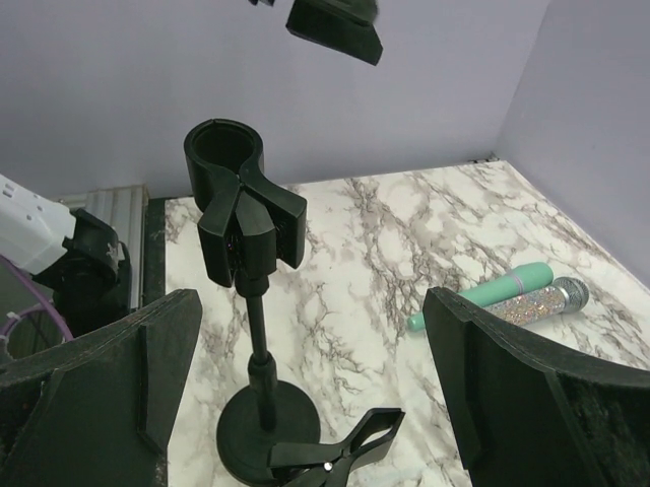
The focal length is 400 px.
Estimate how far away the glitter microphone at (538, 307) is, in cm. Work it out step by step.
Actual size ≈ 4.0 cm
Endpoints: (534, 290), (541, 318)
Size in pixels = √((541 − 534)² + (318 − 290)²) = 29 px
Depth = focal length × actual size / size in pixels = 400 × 4.0 / 29 = 55.2 cm
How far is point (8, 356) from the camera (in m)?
0.47
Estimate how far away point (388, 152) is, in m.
0.82
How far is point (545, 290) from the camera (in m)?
0.55
